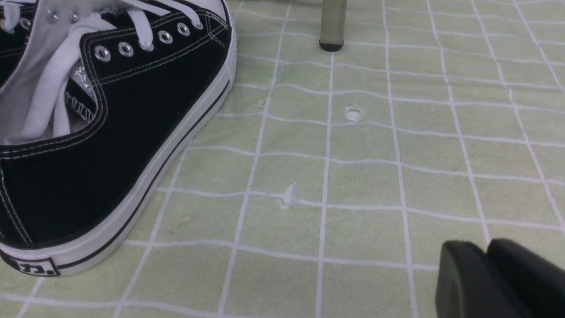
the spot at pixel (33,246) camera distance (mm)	226
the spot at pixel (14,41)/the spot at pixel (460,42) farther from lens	spot at pixel (460,42)
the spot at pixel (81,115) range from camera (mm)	259
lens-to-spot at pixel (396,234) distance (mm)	272
